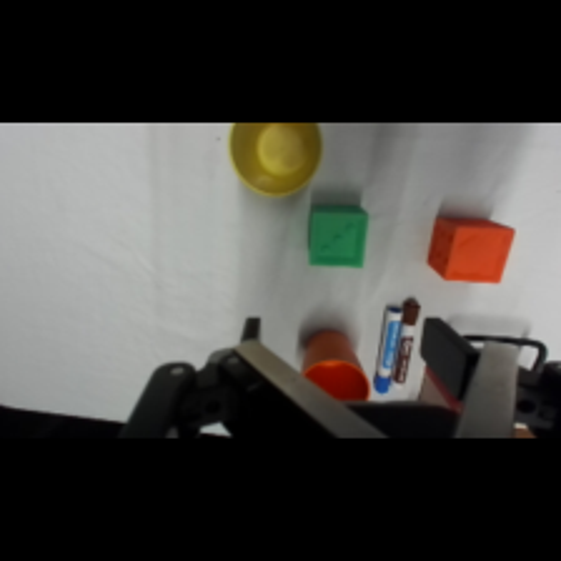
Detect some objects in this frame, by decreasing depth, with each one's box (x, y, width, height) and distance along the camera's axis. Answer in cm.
orange cup: [303, 331, 68, 70], 41.1 cm
blue marker: [373, 308, 30, 85], 37.1 cm
brown marker: [393, 298, 28, 88], 36.7 cm
yellow bowl: [230, 123, 93, 75], 32.9 cm
green block: [311, 205, 57, 63], 30.3 cm
red block: [428, 218, 88, 65], 29.8 cm

